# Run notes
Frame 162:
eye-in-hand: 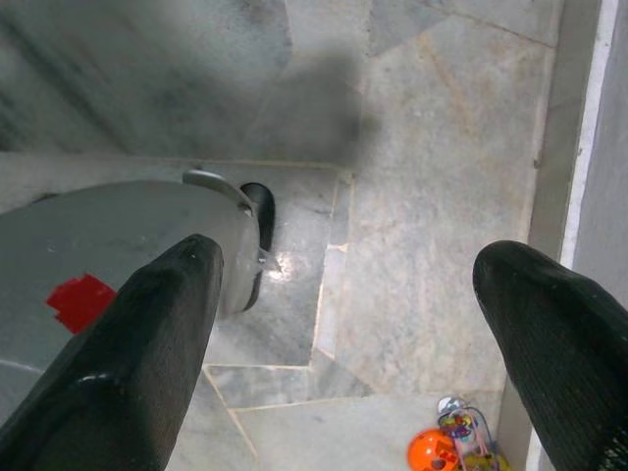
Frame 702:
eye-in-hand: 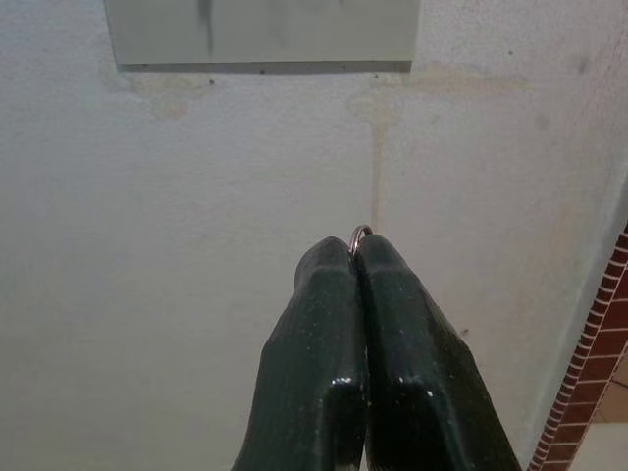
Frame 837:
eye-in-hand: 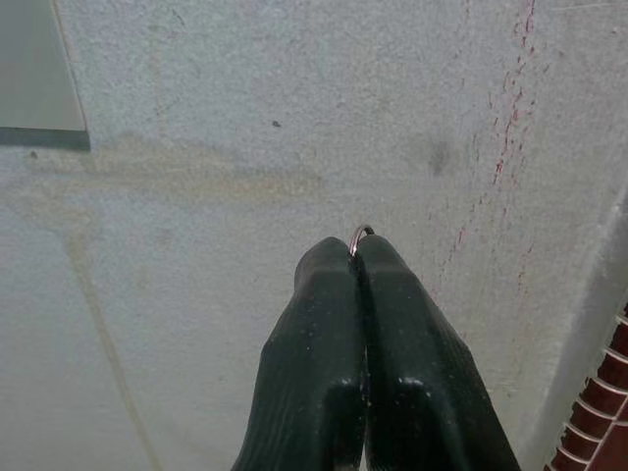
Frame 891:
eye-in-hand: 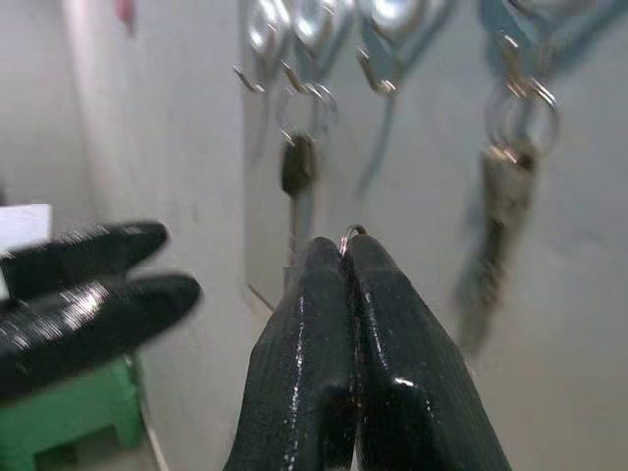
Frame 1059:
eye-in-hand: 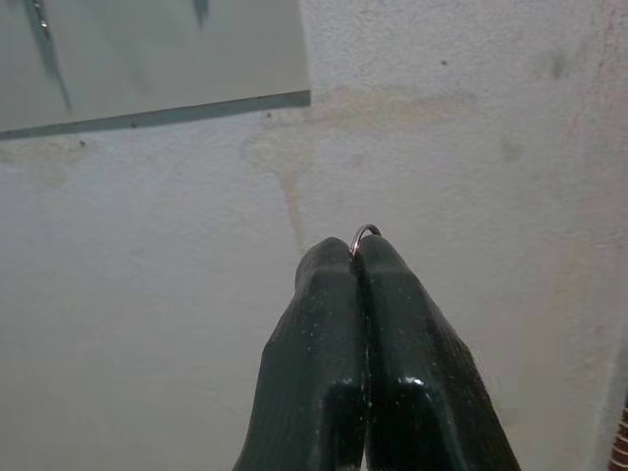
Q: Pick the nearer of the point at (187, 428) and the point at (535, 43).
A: the point at (535, 43)
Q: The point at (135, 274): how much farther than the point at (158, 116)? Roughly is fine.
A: 0.08 meters
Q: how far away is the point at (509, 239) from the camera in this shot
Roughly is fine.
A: 0.34 meters
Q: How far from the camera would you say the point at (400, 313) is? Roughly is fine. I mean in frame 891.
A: 0.07 meters
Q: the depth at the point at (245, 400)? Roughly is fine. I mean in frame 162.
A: 0.65 meters
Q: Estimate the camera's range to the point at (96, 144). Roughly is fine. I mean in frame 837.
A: 0.20 meters
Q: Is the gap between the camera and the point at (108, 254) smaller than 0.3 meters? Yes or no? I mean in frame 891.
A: yes
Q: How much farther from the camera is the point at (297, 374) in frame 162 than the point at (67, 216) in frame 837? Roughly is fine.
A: 0.43 meters
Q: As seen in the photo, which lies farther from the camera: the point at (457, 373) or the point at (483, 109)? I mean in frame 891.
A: the point at (483, 109)
